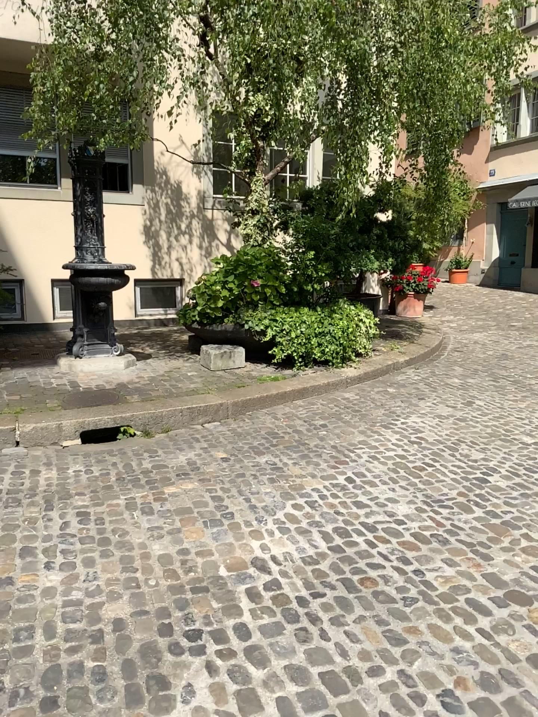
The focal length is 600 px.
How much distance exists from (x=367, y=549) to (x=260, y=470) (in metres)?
1.07

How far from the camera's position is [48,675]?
74.6 inches

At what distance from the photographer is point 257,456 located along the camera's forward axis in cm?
391

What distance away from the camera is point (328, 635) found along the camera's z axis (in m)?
2.13

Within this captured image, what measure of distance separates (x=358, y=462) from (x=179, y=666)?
2.09 m

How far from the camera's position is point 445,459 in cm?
391

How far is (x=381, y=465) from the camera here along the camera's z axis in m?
3.78

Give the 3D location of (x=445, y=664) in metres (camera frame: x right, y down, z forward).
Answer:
(0.59, 1.03, 2.00)

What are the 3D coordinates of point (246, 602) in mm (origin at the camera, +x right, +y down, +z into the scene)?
(-91, 950, 2314)

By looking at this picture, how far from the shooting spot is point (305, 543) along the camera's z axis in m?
2.77

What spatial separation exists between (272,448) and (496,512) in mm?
1526

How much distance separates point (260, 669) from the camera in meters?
1.96

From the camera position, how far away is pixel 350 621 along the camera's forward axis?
2.21 metres

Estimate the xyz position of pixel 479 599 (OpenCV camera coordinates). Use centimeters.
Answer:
(82, 96, 236)

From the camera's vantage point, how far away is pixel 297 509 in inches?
123
